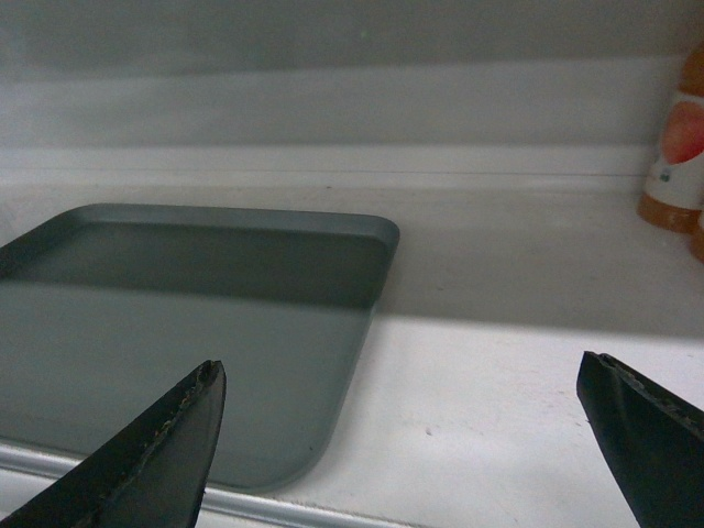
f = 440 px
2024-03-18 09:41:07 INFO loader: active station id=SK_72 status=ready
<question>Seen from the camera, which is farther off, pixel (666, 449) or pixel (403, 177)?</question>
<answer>Pixel (403, 177) lies farther out.</answer>
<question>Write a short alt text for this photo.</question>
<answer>Gripper fingers in front of an empty grey tray on a white shelf.</answer>
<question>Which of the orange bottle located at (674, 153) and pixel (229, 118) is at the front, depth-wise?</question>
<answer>The orange bottle located at (674, 153) is nearer the lens.</answer>
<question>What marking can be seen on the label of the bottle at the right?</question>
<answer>A red, fruit-like shape</answer>
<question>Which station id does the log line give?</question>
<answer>The station id in the log line is SK_72.</answer>
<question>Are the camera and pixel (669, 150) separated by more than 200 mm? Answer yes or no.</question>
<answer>Yes</answer>
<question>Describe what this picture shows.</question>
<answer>A dark grey tray sits on a white shelf with a metal strip along its front edge, with parts of two orange-brown bottles at the right and two dark gripper fingers in the foreground.</answer>
